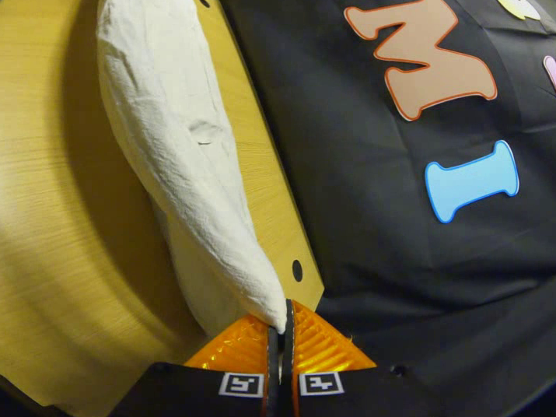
In this image, the depth of pixel column 306, row 236 is roughly 70 centimetres.
The estimated depth of pixel column 403, row 313 from the camera is 64 centimetres.
Measured from the camera, the closer of pixel column 470, row 82 and pixel column 264, row 61 is pixel column 470, row 82.
Relative to the camera, pixel column 302, row 269 sits at a depth of 60 centimetres.
A string stretched from pixel column 470, row 82 to pixel column 433, row 255 would measure 50 centimetres.
